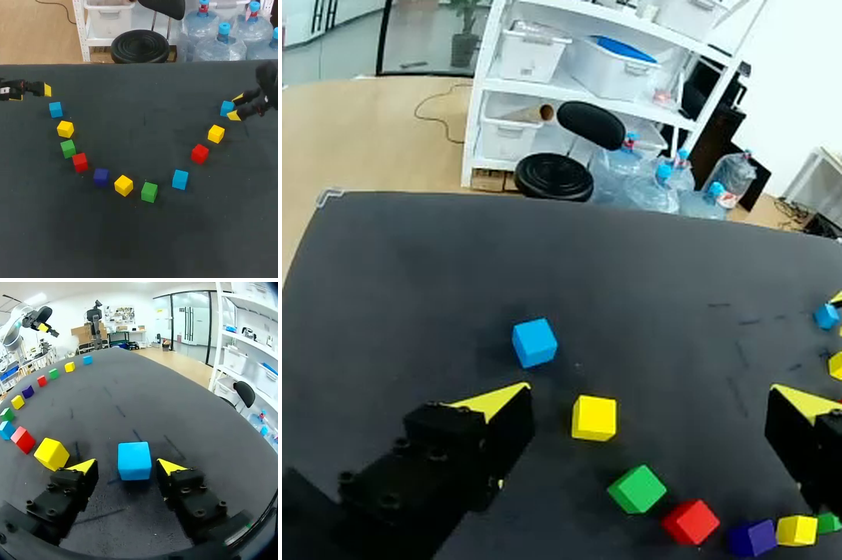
What is the depth value of the green cube at (x=634, y=486)? A rough figure will do.
Looks like 21 centimetres.
What is the depth value of the surface at (x=825, y=211)? A rough figure will do.
Looks like 261 centimetres.
What is the depth value of the surface at (x=486, y=378)? A rough figure will do.
Looks like 28 centimetres.
